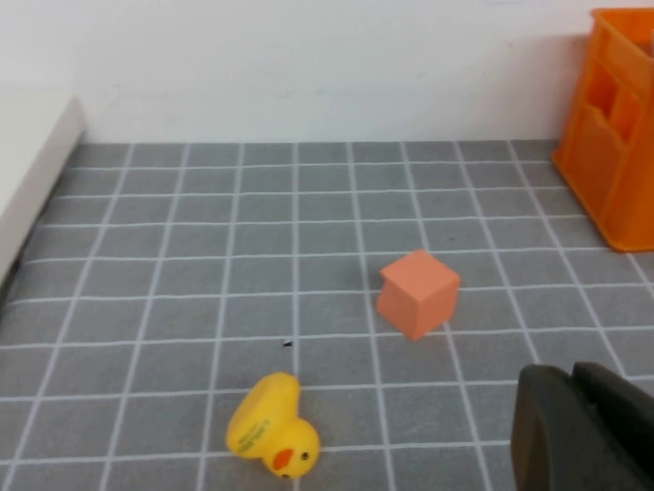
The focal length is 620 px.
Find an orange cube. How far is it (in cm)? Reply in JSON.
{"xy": [417, 293], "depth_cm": 38.6}
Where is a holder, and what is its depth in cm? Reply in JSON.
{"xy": [619, 133], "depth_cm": 45.8}
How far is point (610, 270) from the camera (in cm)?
46.2
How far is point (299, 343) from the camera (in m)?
0.40
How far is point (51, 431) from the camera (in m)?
0.35
